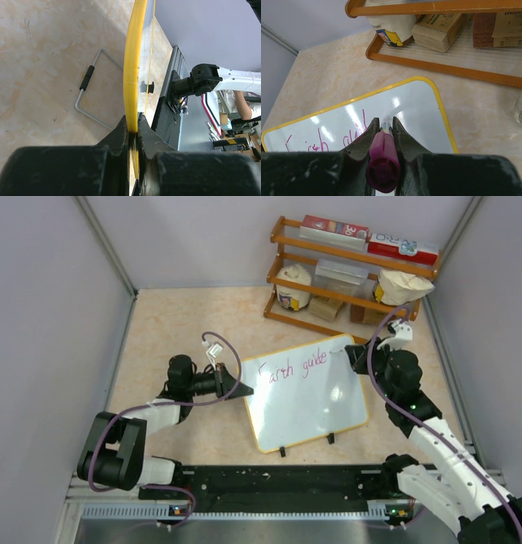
The magenta marker at 382,165 and the spot at pixel 448,113: distance in centimetres? roughly 31.0 centimeters
Which is further into the scene, the spot at pixel 335,145 or the magenta marker at 382,165? the spot at pixel 335,145
Distance of the spot at pixel 409,49 relative to the spot at pixel 468,63 in centimetres? roughly 17.6 centimeters
the spot at pixel 409,49 or the spot at pixel 448,113 nearer to camera the spot at pixel 448,113
The spot at pixel 445,49 — depth in centimetres? roughly 39.6 centimeters
Camera-wise, the spot at pixel 338,42 or the spot at pixel 468,63, which is closer? the spot at pixel 468,63
Depth estimate for the spot at pixel 344,88, please. I need it in centimetres. roughly 55.0 centimeters
Let me check the distance from the spot at pixel 338,42 to the spot at pixel 344,88. I need it in centimetres. roughly 26.8 centimeters
